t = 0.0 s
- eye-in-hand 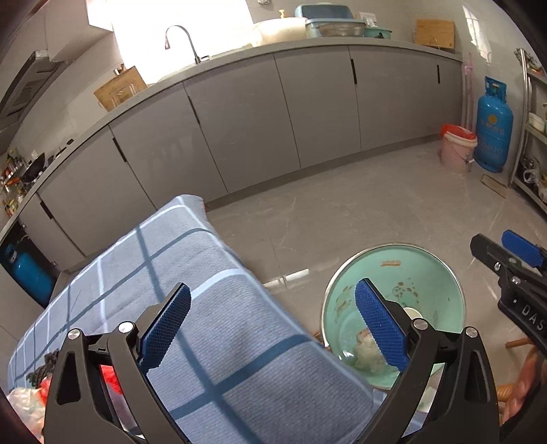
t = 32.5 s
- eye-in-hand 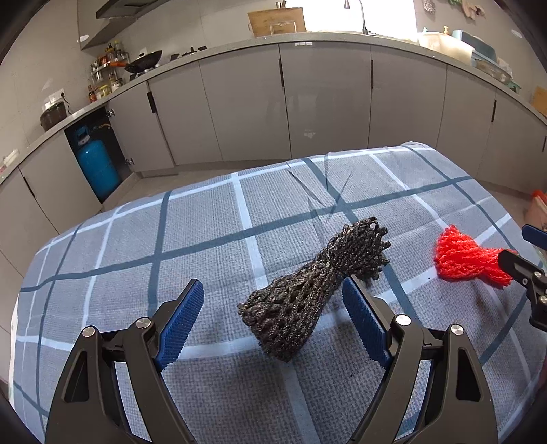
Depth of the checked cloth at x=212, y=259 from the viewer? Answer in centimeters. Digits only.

19.2

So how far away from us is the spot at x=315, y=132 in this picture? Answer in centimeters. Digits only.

100.5

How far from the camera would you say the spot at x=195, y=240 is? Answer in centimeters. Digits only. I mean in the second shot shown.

21.1

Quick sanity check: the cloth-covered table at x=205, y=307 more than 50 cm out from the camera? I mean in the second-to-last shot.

no

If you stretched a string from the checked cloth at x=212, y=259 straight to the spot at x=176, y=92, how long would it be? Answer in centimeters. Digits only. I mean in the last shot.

119.8

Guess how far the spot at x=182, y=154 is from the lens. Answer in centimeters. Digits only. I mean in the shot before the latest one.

93.4

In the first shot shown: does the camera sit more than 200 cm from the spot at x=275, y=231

no

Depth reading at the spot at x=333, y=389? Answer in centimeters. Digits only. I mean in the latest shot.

10.1

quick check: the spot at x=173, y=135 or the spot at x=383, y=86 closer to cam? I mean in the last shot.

spot at x=383, y=86

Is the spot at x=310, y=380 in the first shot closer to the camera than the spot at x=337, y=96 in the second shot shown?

yes

